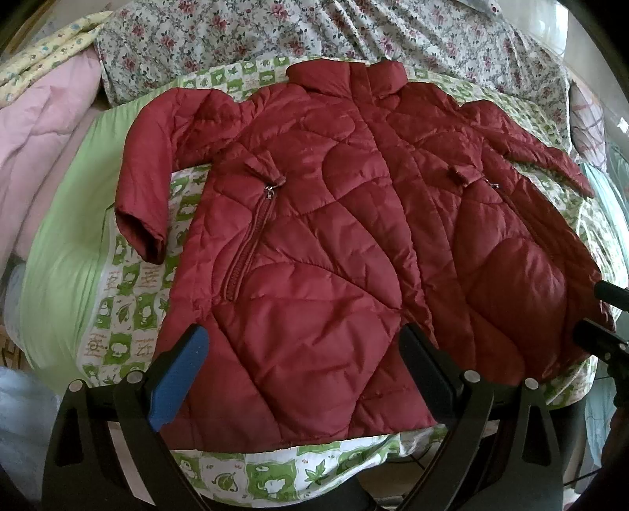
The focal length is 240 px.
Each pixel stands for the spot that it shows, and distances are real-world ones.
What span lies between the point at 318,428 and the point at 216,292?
12.2cm

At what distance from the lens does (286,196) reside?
23.7 cm

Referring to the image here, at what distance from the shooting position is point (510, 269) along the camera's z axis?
0.554ft

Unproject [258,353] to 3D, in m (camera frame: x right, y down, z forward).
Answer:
(-0.029, 0.061, 0.145)

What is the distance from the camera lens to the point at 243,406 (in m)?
0.128

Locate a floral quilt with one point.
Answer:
(315, 35)

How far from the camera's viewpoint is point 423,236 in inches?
8.39

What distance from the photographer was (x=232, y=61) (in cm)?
42.5

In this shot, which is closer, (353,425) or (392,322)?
(353,425)

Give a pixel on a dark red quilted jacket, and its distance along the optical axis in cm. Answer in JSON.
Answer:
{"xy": [333, 243], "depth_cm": 20.8}

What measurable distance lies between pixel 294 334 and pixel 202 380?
0.227 ft

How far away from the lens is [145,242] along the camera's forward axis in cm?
20.9

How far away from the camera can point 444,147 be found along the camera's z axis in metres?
0.271

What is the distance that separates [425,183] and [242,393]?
27.0cm

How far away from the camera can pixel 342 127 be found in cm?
29.3

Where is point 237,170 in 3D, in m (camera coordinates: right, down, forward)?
(-0.077, -0.100, 0.259)

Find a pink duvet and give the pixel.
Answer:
(43, 129)

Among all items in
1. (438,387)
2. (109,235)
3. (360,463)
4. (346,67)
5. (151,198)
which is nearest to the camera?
(438,387)

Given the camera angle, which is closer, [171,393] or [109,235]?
[171,393]

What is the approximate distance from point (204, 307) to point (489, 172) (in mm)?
371
